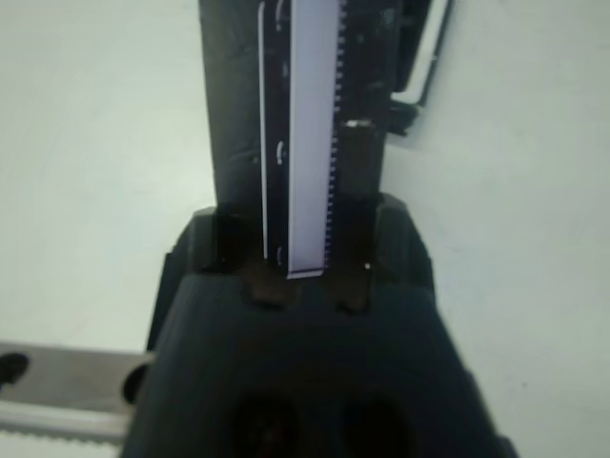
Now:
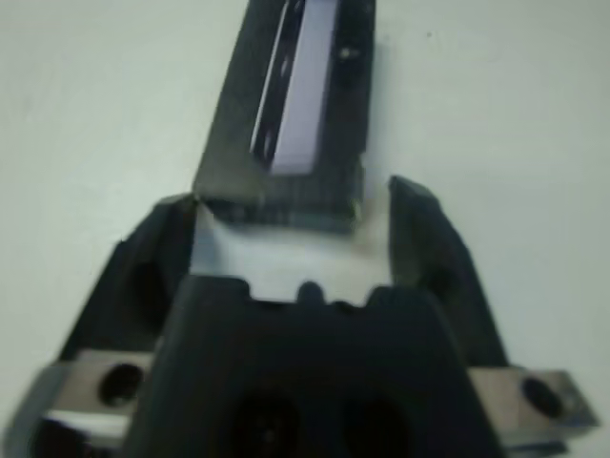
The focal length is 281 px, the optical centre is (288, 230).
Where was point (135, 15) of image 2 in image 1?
out of view
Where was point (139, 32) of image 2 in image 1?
out of view
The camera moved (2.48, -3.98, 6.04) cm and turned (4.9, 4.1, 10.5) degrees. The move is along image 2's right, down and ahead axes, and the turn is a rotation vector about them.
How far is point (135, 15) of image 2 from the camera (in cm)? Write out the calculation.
Match in image 1: out of view, so can't triangulate
Depth by eye ≈ 17.2 cm
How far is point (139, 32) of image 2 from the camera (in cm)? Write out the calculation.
Match in image 1: out of view, so can't triangulate
Depth by eye ≈ 16.6 cm
